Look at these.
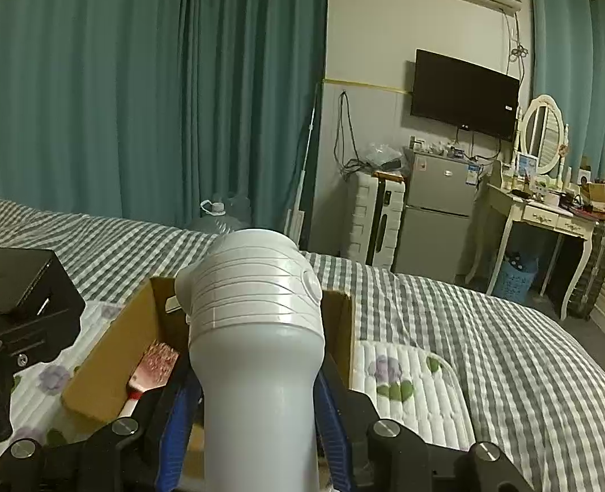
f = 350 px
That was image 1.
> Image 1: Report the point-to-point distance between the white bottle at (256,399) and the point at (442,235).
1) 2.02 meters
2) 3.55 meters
1
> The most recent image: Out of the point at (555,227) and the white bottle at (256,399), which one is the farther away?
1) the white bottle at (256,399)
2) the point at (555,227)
2
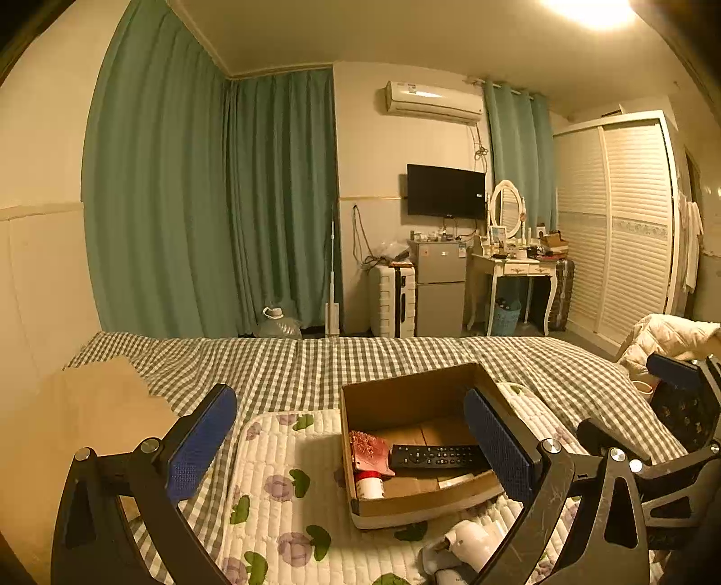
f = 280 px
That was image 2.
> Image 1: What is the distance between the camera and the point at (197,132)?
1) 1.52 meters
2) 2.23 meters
2
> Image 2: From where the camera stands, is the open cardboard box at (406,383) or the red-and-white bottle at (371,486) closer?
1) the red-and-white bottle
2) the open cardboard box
1
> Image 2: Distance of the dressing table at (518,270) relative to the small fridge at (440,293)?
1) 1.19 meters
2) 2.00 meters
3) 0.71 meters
3
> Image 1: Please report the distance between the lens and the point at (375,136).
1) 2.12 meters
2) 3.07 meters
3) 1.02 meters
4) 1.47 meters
1
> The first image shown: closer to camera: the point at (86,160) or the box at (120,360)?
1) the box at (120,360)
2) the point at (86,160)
1
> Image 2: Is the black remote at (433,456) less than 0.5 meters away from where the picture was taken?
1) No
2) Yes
2
